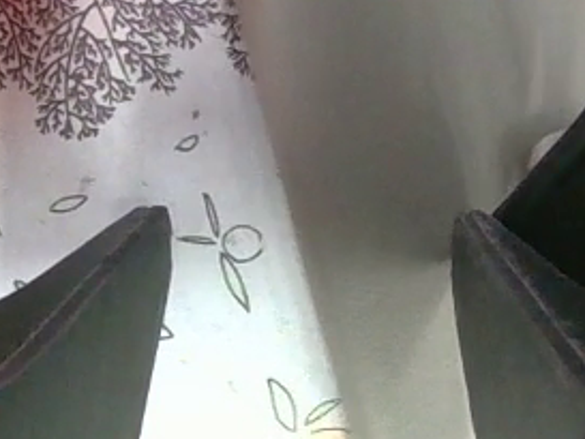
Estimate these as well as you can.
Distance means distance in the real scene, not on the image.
Tell me the distance between pixel column 343, row 198 and pixel column 579, row 360. Roughly is fine. Reply in plain English. Somewhere around 3 inches.
which one closer to camera, pixel column 571, row 399 or pixel column 170, row 362? Reply in plain English. Pixel column 571, row 399, I think.
Pixel column 571, row 399 and pixel column 170, row 362: distance? Roughly is fine. Reply in plain English. roughly 3 inches
In terms of distance from the camera, does pixel column 343, row 198 exceed pixel column 579, row 360? Answer yes or no. Yes
Could you estimate how far pixel column 268, row 155 is from the camera? Roughly is fine. Reply in plain English. It's roughly 6 inches from the lens.
Find the depth of pixel column 386, row 298. Roughly is fine. Reply in plain English. The depth is 7 inches.
